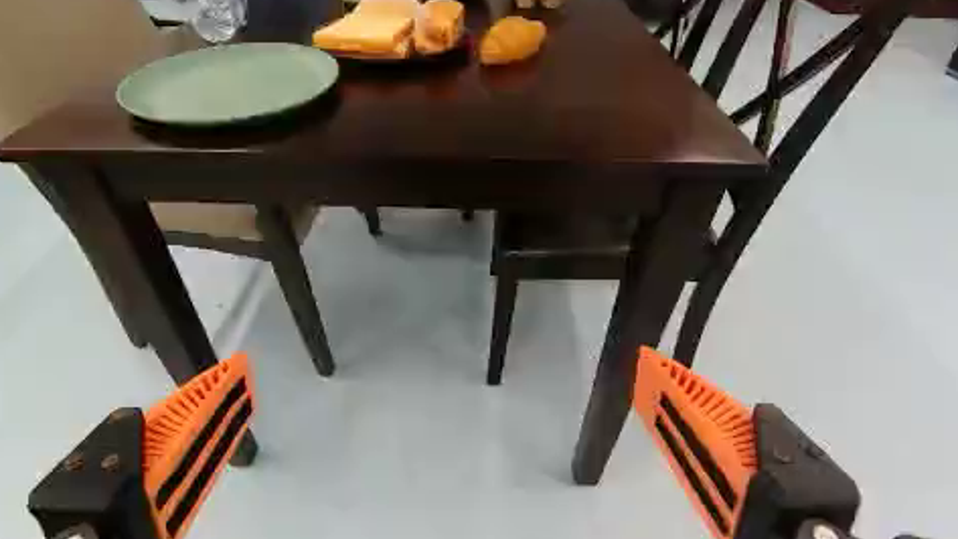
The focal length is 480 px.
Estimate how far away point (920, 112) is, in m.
2.13
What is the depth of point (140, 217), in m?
0.56
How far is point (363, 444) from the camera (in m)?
0.94
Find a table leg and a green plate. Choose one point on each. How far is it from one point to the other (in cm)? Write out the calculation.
Table leg: at (665, 248), depth ≈ 54.4 cm
Green plate: at (244, 82), depth ≈ 59.0 cm
Offset in the image plane ≈ 53.4 cm
Depth offset = 59.0 − 54.4 = 4.6 cm
Total distance = √(offset in the image plane² + depth offset²) = √(53.4² + 4.6²) = 53.6 cm
